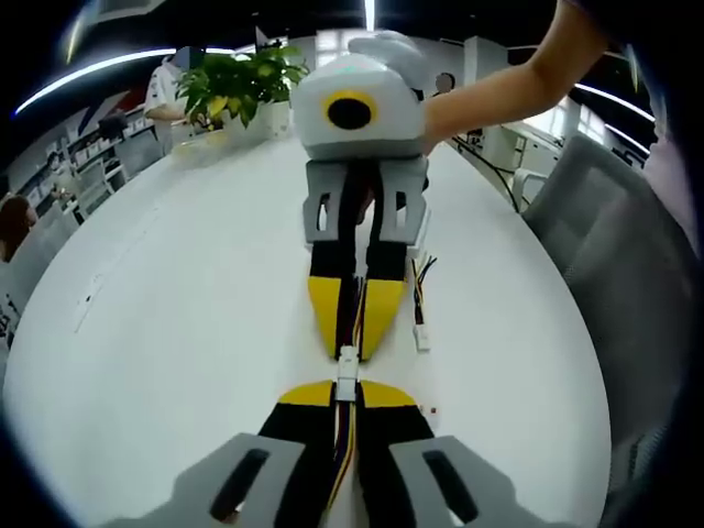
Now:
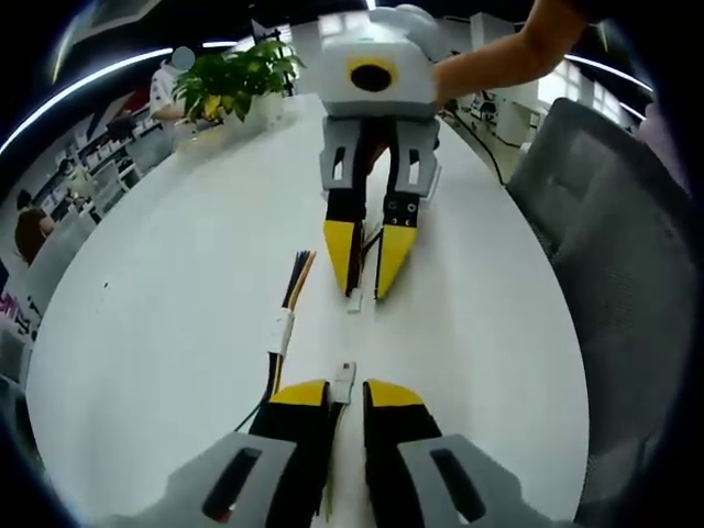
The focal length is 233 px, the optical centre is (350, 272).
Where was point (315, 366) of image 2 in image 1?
hidden
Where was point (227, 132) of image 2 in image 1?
[226, 138]
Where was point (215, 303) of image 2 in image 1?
[241, 338]
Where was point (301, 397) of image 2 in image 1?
on the gripper
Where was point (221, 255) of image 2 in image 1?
[241, 277]
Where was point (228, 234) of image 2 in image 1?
[245, 252]
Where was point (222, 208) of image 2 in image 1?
[232, 220]
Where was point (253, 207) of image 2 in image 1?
[272, 222]
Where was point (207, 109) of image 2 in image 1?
[211, 110]
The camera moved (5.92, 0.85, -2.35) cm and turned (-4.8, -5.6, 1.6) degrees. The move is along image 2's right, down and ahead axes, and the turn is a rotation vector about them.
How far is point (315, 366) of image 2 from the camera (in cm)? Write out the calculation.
Match in image 1: hidden, so can't triangulate
Depth by eye ~ 13.9 cm
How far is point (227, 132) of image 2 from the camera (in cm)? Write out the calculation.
Match in image 1: (226, 138)
Lens distortion: too large to triangulate
Depth by eye ~ 49.9 cm
